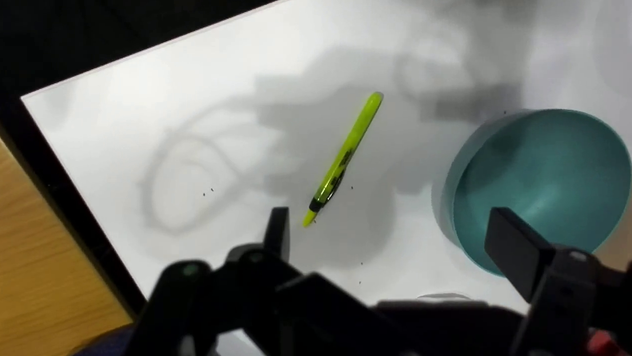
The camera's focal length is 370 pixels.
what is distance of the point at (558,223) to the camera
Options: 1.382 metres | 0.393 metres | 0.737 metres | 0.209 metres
0.393 metres
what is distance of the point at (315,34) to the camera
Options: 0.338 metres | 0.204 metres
0.338 metres
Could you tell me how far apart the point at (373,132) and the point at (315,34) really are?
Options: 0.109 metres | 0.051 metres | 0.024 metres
0.109 metres
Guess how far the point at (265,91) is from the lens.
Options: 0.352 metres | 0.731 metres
0.352 metres
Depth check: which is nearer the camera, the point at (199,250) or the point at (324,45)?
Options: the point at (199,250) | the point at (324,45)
the point at (324,45)
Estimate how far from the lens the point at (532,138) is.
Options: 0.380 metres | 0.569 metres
0.380 metres
